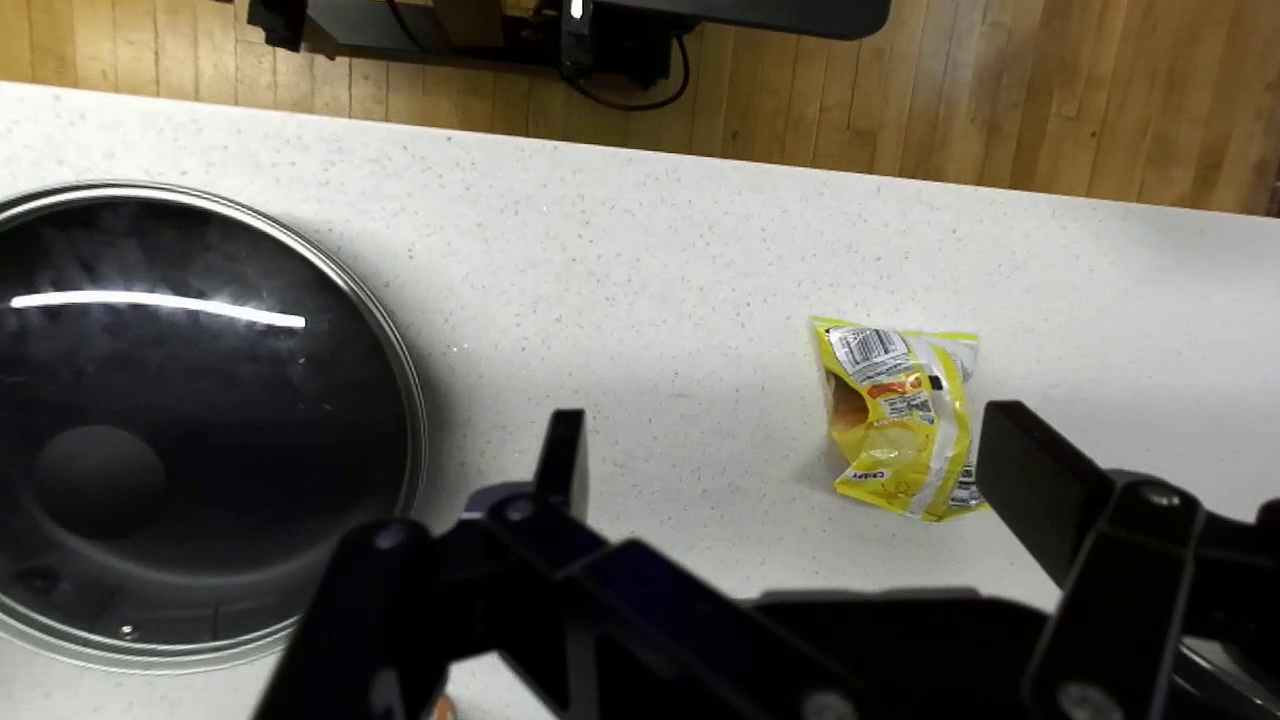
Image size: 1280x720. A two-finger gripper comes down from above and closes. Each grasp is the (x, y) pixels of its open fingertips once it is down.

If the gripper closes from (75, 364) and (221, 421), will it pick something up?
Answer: No

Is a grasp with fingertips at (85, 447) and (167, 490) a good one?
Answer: No

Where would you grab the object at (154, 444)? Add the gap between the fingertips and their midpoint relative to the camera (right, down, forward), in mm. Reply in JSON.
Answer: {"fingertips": [[65, 404], [186, 524]], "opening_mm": 83, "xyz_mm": [-268, 59, 376]}

